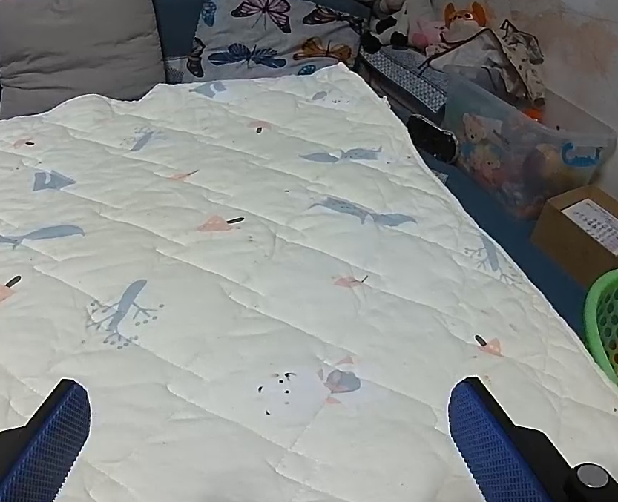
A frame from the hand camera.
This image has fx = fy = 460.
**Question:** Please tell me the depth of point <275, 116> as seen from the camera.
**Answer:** About 538 mm.

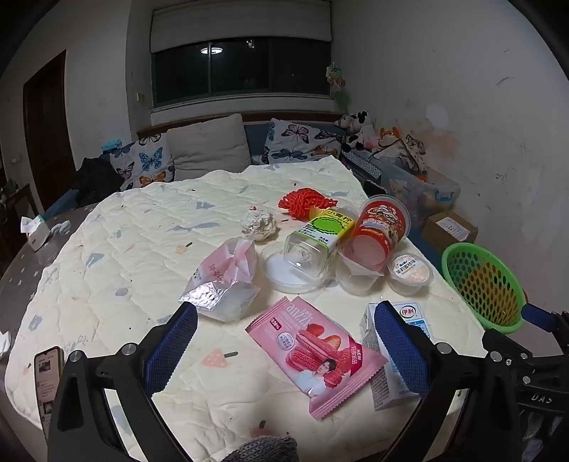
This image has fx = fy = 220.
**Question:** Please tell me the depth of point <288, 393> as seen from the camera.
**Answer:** About 170 mm.

